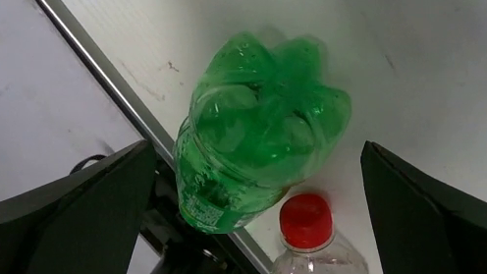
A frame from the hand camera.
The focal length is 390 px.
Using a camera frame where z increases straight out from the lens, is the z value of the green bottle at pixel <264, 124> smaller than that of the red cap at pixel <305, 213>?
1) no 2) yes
2
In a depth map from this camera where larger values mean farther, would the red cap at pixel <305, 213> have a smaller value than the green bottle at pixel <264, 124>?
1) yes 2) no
2
